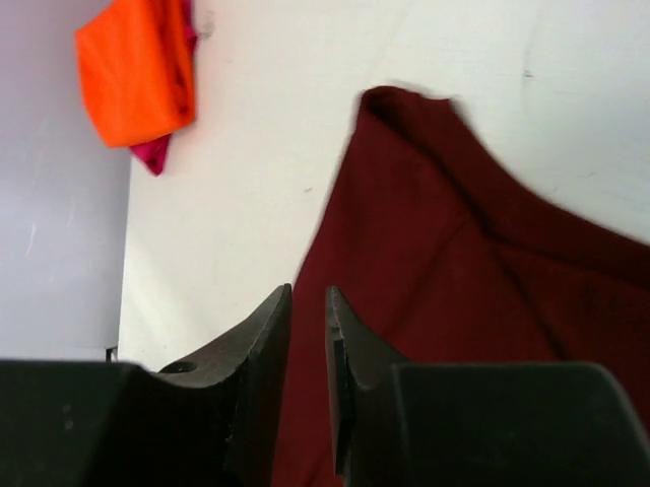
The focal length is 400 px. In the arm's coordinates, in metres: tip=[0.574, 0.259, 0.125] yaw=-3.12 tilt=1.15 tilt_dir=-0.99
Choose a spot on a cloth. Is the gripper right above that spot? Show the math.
Cloth: at (465, 269)
Going straight down, the gripper lands at: (448, 282)
Offset right in the image ≈ 0.009 m
Offset up in the image ≈ 0.008 m
Image right, in the arm's axes = (cos(yaw), sin(yaw)) = (cos(-3.12), sin(-3.12)) = (-1.000, -0.022)
Image up, in the arm's axes = (-sin(yaw), cos(yaw)) = (0.022, -1.000)
Move = offset right × image right + offset up × image up = 0.009 × (-1.000, -0.022) + 0.008 × (0.022, -1.000) = (-0.009, -0.008) m
Target = tip + move = (0.574, 0.259) + (-0.009, -0.008) = (0.565, 0.251) m
Distance to move = √((-0.009)² + (-0.008)²) = 0.012 m
Lined up (within 0.02 m)? 0.012 < 0.02, so yes
